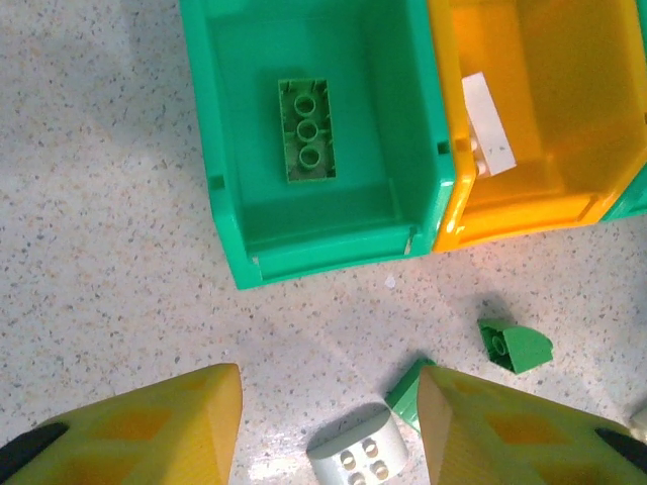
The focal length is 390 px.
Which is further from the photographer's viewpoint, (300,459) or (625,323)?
(625,323)

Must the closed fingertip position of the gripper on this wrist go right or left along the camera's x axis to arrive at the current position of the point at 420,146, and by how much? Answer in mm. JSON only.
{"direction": "right", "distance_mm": 50}

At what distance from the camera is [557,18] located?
255mm

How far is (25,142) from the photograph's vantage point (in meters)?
0.240

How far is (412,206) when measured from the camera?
0.233m

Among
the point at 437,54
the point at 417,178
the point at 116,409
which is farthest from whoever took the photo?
the point at 417,178

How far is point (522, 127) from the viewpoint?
285mm

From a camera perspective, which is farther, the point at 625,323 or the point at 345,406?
the point at 625,323

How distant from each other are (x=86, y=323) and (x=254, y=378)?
0.111 m

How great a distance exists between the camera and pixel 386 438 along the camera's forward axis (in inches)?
10.00

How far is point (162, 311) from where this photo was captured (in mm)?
251

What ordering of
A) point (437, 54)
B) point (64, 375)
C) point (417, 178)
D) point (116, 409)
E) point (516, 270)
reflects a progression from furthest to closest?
1. point (516, 270)
2. point (64, 375)
3. point (417, 178)
4. point (437, 54)
5. point (116, 409)

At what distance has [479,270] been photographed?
283mm

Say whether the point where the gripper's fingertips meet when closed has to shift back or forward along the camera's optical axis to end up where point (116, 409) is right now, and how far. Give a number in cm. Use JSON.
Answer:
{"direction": "back", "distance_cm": 2.5}

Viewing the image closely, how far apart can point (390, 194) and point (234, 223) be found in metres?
0.120

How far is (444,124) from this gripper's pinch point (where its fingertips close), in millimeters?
150

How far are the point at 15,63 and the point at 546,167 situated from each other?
0.358 metres

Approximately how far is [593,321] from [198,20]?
331 mm

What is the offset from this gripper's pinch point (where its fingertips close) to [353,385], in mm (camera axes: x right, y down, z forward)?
(19, 64, 176)

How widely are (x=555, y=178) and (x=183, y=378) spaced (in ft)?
0.943

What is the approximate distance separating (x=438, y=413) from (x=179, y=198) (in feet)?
0.719

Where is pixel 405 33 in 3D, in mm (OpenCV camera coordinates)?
(42, -107, 201)

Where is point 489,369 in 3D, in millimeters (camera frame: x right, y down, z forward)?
(121, 92, 283)

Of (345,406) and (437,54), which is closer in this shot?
(437,54)

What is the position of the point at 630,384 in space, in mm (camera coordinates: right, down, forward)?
(237, 110, 300)

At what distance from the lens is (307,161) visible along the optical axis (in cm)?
24.8

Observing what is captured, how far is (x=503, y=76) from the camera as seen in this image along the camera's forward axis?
284 millimetres
